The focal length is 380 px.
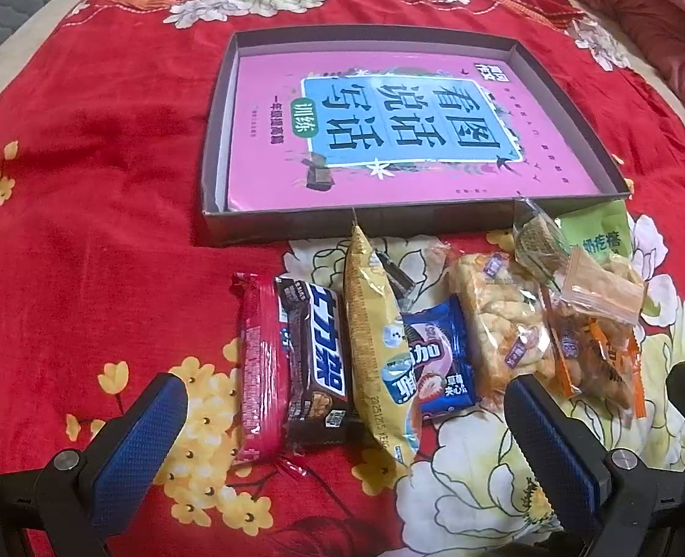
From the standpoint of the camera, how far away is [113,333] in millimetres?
181

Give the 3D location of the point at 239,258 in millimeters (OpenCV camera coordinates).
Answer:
(-58, -11, 211)

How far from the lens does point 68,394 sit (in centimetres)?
16.5

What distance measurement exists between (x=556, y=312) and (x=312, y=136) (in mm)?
201

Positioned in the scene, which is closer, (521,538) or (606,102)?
(521,538)

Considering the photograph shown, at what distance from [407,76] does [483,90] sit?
0.075 metres

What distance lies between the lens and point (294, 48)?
0.315m

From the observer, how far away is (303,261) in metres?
0.217

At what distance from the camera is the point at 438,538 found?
0.502ft

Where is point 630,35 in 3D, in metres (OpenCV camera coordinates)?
(0.593, -0.497, 0.499)

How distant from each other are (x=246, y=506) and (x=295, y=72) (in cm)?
32.6

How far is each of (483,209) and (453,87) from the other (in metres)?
0.163

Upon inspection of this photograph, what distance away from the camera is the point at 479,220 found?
0.739 ft

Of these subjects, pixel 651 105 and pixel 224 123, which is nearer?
pixel 224 123

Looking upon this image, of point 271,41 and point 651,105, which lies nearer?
point 271,41

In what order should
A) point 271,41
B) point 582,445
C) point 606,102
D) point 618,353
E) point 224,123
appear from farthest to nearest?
point 606,102 → point 271,41 → point 224,123 → point 618,353 → point 582,445

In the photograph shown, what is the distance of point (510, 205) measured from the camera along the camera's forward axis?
21.5 centimetres

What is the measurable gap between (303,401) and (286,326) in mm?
39

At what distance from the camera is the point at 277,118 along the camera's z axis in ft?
0.897

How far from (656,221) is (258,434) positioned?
347 millimetres

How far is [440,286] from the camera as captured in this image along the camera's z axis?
0.214m

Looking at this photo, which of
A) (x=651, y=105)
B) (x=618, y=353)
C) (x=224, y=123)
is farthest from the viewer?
(x=651, y=105)

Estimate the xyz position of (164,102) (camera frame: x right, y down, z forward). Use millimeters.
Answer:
(-144, -140, 261)
